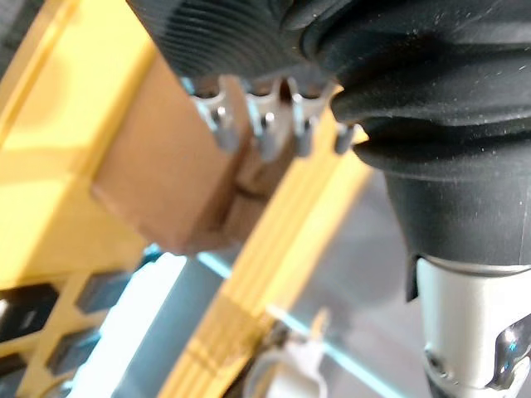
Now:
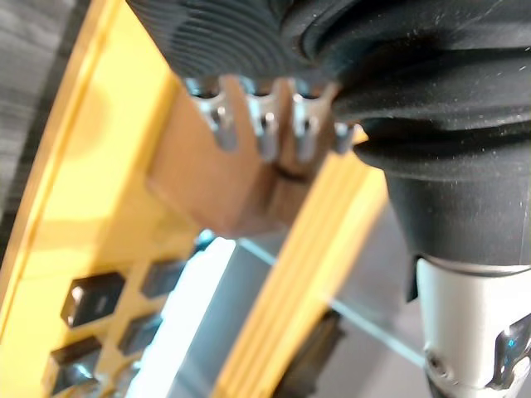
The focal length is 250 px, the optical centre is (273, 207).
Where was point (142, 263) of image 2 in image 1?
[80, 275]
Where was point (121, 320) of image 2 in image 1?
[51, 336]
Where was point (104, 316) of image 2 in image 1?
[32, 332]
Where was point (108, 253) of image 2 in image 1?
[40, 263]
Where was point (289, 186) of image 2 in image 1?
[247, 202]
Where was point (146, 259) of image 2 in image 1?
[85, 270]
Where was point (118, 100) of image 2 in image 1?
[65, 100]
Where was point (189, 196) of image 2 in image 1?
[139, 207]
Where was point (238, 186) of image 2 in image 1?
[192, 201]
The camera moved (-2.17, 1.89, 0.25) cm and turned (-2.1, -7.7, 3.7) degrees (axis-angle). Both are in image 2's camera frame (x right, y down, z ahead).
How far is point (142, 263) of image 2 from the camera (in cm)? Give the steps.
In image 1: (80, 275)
Lens distortion: small
Corrected for the turn = (80, 275) rotated by (2.1, 7.7, -3.7) degrees = (134, 270)
Disparity in x = 134 - 142 = -8 px, too small to triangulate
Depth by eye ≈ 74.4 cm
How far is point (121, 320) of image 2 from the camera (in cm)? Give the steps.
In image 1: (51, 336)
Lens distortion: small
Corrected for the turn = (51, 336) rotated by (2.1, 7.7, -3.7) degrees = (115, 324)
Disparity in x = 115 - 121 = -6 px, too small to triangulate
Depth by eye ≈ 78.7 cm
